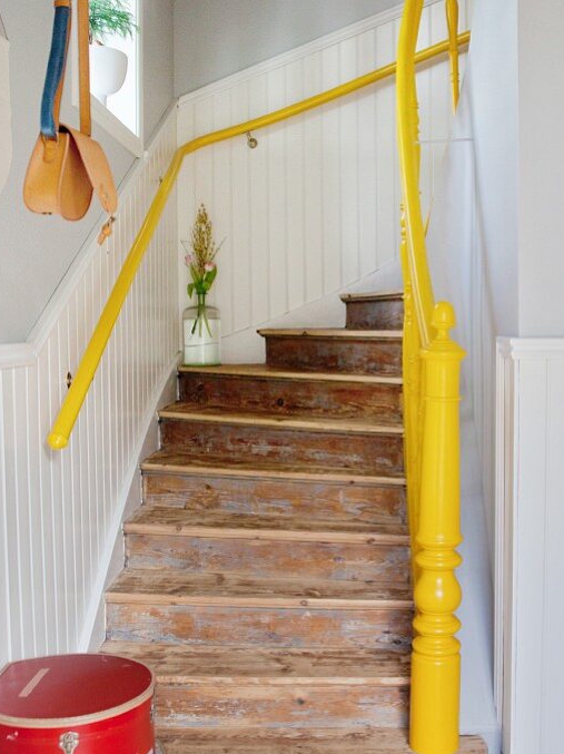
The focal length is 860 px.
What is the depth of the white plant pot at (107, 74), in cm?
286.3
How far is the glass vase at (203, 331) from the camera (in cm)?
364.3
